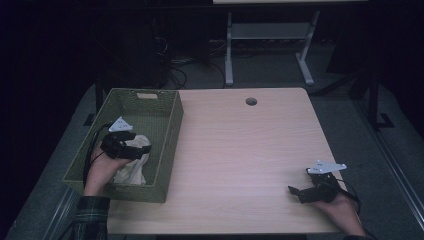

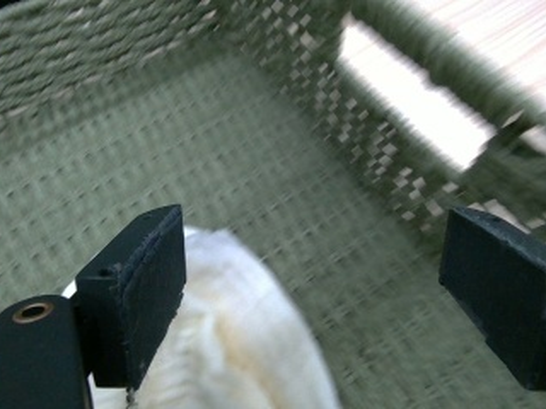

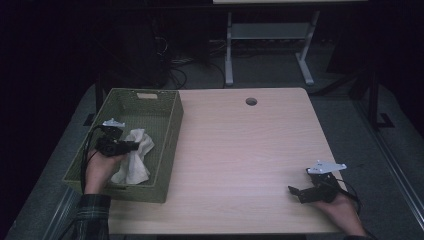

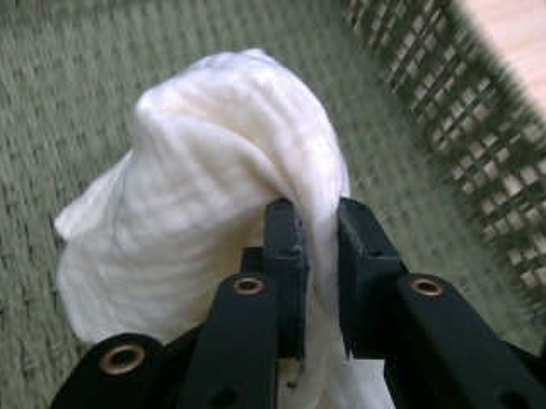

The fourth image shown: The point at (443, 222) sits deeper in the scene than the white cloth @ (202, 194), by 7 centimetres.
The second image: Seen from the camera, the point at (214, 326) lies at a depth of 16 centimetres.
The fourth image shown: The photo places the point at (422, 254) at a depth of 18 centimetres.
